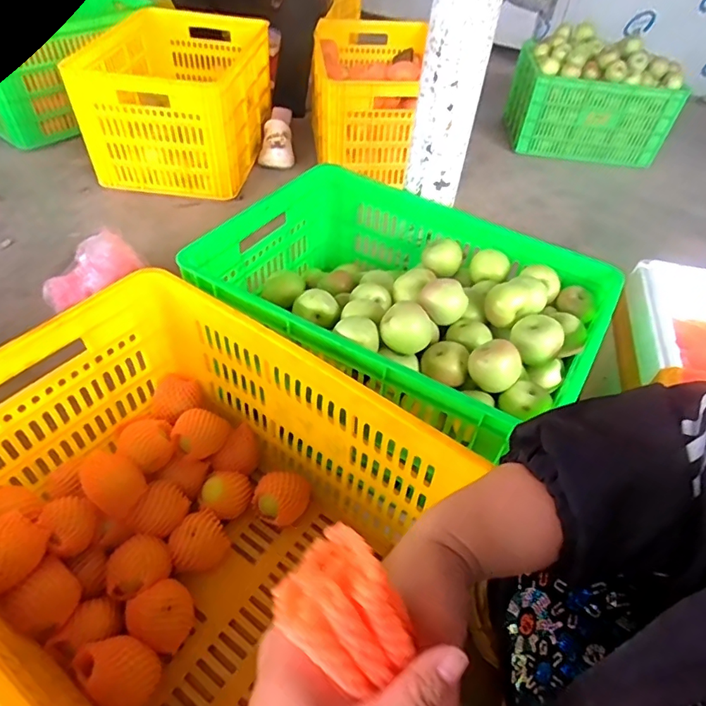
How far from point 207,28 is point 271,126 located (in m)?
0.355

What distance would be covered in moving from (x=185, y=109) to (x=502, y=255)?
87.5 centimetres

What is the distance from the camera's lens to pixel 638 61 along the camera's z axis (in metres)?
1.459

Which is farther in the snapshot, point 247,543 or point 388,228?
point 388,228

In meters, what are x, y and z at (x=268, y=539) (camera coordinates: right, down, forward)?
(-0.131, 0.291, 0.782)

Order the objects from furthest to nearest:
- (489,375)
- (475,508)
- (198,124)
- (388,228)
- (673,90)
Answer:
(673,90)
(198,124)
(388,228)
(489,375)
(475,508)

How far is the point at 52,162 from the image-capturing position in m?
1.455

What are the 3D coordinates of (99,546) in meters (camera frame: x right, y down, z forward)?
(-0.361, 0.276, 0.720)

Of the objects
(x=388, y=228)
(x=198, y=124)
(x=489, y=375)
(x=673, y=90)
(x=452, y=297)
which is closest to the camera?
(x=489, y=375)

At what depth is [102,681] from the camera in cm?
58.6

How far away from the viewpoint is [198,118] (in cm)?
124.7

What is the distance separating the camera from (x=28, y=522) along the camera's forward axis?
0.638m

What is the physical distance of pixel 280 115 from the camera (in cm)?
153.6

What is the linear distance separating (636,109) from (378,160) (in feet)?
2.790

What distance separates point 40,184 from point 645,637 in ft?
5.356

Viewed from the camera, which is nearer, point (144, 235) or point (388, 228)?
point (388, 228)

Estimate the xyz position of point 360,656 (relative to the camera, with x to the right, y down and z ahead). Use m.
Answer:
(0.004, 0.140, 0.229)

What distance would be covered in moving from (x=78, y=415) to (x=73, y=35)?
1.257 meters

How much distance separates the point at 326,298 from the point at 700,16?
2.023 meters

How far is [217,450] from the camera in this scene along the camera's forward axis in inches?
32.21

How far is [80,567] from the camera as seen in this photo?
2.280ft

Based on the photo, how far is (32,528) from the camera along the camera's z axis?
640mm

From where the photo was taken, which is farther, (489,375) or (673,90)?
(673,90)
